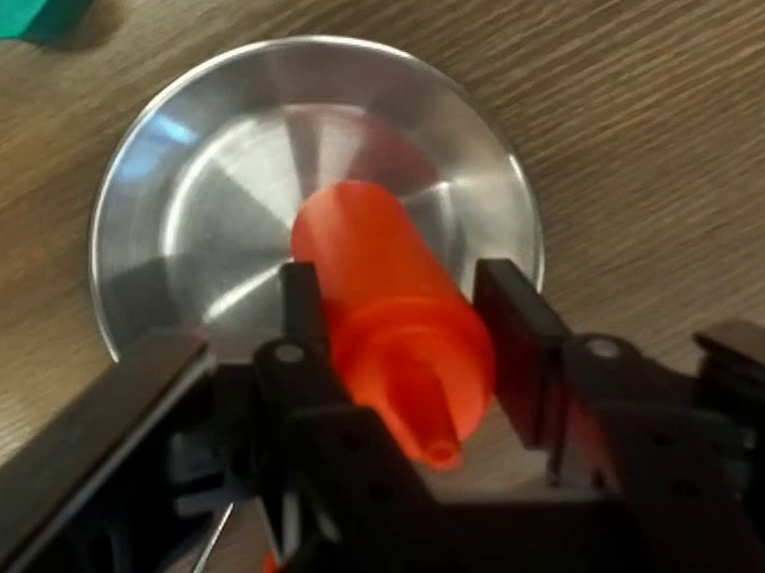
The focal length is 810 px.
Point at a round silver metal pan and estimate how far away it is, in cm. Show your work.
Location: (219, 208)
Opposite edges: (90, 224), (507, 145)
Span in the image = sqrt((507 - 90)**2 + (224 - 145)**2) = 424 px
Actual span ~ 12.9 cm
Distance from the camera = focal length * actual span / span in the image = 810 * 12.9 / 424 = 24.6 cm
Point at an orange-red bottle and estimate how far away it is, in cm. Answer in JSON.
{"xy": [389, 307], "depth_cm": 14.5}
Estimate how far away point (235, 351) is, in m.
0.27
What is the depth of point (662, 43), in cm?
25.5
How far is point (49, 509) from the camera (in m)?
0.09
